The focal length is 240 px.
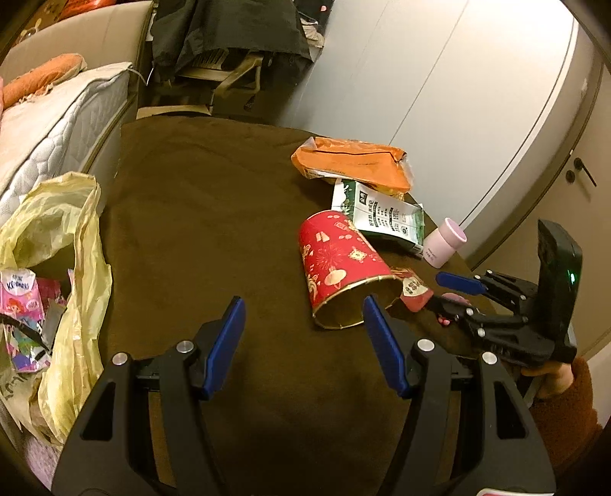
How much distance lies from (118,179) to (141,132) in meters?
0.11

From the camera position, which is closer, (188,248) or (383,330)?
(383,330)

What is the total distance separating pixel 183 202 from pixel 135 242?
2.52 inches

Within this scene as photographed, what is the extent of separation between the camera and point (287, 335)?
15.9cm

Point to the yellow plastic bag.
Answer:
[75, 240]

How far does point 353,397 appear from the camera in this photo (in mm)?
142

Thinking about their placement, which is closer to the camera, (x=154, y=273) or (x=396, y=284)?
(x=154, y=273)

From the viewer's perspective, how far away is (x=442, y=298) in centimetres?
18.1

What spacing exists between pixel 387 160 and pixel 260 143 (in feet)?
0.62

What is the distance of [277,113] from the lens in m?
1.46

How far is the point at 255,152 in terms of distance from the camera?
0.31 meters

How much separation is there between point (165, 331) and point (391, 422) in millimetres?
178

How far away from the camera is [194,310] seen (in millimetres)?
142

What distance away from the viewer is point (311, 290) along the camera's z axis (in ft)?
0.54

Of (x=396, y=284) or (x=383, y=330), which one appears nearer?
(x=383, y=330)

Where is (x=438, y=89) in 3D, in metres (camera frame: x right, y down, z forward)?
(0.412, -0.468, 0.510)

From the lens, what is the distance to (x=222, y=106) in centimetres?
109.4

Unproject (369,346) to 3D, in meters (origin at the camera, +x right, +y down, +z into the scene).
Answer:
(0.056, 0.087, 0.179)
